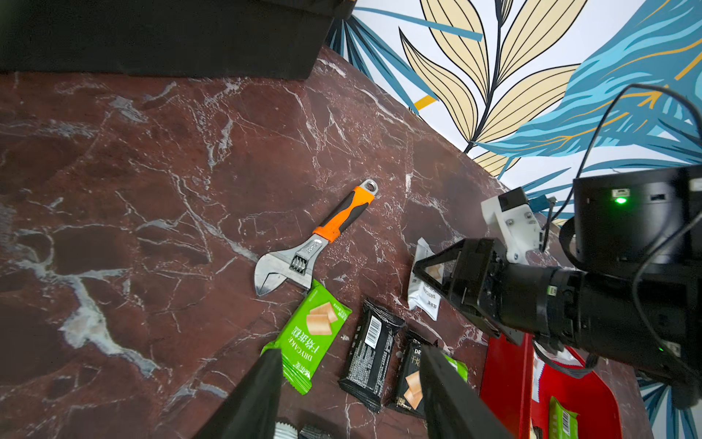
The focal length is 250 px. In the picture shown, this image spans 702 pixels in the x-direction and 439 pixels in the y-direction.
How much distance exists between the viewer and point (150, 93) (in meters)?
0.251

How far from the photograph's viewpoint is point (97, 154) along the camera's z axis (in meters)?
0.211

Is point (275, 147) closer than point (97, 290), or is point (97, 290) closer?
point (97, 290)

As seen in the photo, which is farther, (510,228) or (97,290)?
(510,228)

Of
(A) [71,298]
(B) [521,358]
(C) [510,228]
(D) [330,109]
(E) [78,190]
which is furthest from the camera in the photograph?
(D) [330,109]

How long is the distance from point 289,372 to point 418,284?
16.5 cm

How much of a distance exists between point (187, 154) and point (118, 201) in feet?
0.228

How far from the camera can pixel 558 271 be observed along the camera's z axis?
0.203 m

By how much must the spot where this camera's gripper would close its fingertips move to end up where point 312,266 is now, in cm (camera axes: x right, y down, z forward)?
(-3.9, -0.4, 16.1)

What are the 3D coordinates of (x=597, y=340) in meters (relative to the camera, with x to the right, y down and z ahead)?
(0.173, 0.080, 0.171)

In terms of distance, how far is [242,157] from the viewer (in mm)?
274

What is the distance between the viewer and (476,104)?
0.464 meters

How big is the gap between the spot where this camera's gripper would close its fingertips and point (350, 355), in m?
0.167

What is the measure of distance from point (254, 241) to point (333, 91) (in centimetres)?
26.2

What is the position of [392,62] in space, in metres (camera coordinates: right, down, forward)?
(0.076, -0.262, 0.441)

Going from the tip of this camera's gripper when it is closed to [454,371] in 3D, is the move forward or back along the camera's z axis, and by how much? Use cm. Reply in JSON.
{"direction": "back", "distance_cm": 1.8}

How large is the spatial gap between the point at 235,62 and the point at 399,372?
0.370 meters

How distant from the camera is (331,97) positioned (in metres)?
0.382

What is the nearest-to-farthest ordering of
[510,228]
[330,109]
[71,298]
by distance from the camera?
[71,298], [510,228], [330,109]

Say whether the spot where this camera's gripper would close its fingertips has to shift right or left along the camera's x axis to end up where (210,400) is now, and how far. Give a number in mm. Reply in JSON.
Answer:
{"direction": "left", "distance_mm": 107}

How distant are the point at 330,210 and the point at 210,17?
20.9cm

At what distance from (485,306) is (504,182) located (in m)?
0.475

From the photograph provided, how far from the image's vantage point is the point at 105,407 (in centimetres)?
16.2

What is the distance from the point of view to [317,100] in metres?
0.364

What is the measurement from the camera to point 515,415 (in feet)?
0.860

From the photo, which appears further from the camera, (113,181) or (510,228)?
(510,228)

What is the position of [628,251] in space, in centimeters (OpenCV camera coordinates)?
(17.7, 2.0, 15.6)
